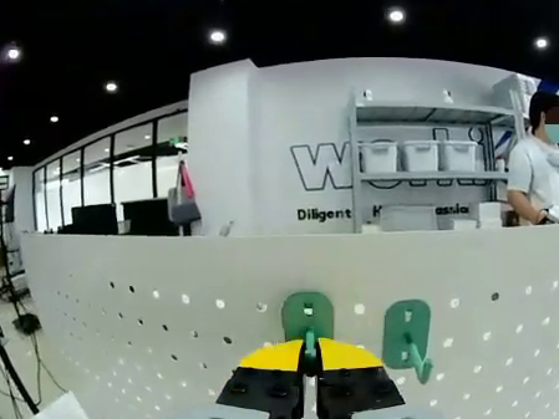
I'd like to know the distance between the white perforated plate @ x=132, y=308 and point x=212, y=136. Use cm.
254.1 centimetres
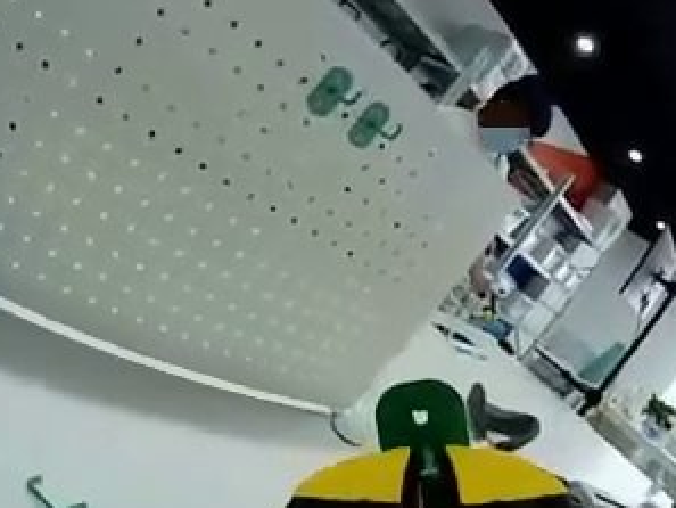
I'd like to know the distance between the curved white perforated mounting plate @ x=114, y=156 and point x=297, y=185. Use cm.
16.2 centimetres
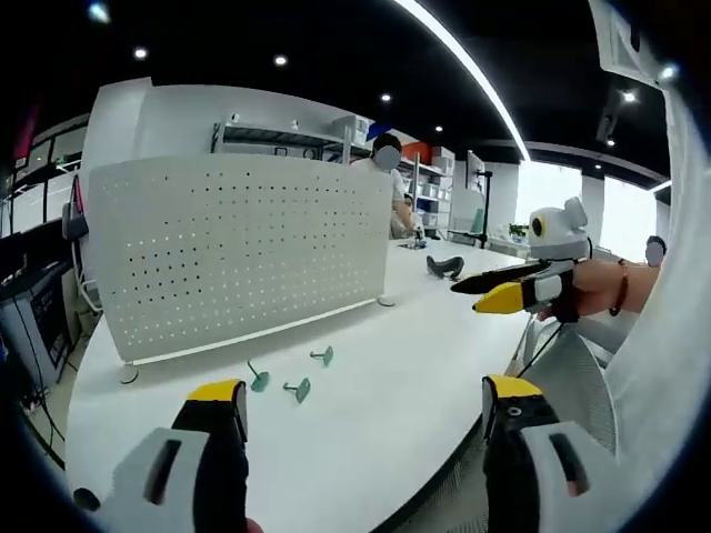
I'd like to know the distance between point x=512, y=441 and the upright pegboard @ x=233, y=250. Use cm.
45.4 centimetres
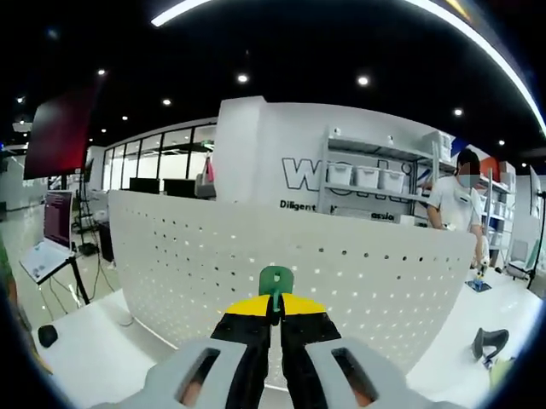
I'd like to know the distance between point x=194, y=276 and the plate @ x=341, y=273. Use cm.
20.6 centimetres
